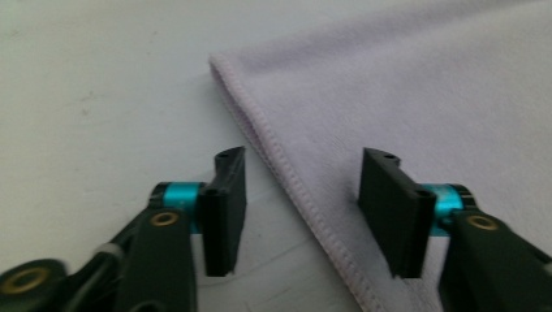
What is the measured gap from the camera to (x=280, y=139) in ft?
0.355

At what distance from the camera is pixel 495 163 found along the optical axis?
0.133 metres

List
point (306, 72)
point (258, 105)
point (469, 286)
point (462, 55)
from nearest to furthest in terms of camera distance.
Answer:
point (469, 286) → point (258, 105) → point (306, 72) → point (462, 55)

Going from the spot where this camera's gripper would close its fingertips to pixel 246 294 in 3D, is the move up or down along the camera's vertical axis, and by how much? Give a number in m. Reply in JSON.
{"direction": "down", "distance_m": 0.038}

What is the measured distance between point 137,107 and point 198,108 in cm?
2.8

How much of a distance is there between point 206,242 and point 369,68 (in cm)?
12.5

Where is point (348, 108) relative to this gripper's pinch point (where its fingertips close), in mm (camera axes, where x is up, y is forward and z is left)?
(29, 13, -23)

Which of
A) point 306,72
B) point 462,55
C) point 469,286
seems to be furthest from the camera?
point 462,55

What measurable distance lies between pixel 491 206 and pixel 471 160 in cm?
2.3

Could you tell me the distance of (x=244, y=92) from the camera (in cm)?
11.6

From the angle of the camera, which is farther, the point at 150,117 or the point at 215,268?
the point at 150,117

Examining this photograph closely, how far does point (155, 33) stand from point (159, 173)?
0.093 meters

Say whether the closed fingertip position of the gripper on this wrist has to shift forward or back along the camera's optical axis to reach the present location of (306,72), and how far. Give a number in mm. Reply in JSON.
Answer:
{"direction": "forward", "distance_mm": 27}

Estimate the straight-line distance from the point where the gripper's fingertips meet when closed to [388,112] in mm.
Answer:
54

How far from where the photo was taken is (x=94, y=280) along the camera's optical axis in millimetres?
56

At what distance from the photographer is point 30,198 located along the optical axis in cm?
10.3

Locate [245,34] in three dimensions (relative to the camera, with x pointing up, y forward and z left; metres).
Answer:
(0.072, 0.167, 0.018)

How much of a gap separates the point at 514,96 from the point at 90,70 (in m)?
0.230

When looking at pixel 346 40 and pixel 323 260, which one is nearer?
pixel 323 260

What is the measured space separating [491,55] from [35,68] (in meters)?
0.259

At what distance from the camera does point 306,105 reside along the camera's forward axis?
124 millimetres

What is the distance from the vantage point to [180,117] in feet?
0.425

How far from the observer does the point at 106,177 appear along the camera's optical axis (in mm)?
111

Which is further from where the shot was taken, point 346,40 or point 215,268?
point 346,40

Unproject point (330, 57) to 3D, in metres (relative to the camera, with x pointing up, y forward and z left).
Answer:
(0.052, 0.150, -0.029)

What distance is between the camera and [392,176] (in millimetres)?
78

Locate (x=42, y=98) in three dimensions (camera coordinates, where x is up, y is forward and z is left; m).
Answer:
(0.026, 0.128, 0.107)
